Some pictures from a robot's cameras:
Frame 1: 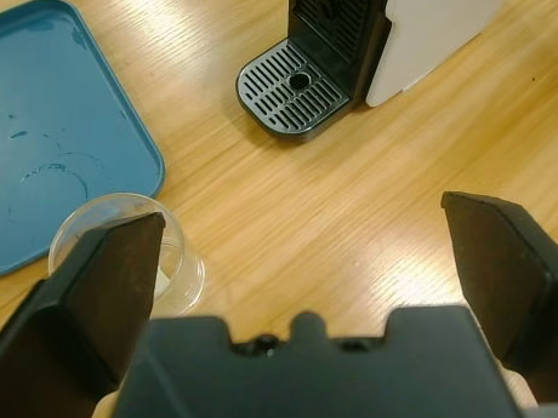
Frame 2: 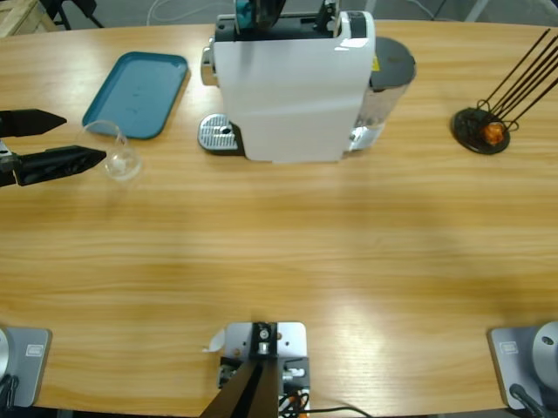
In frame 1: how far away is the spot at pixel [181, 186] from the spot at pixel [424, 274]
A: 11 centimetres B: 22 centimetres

B

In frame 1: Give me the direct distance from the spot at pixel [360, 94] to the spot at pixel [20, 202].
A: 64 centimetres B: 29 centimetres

B

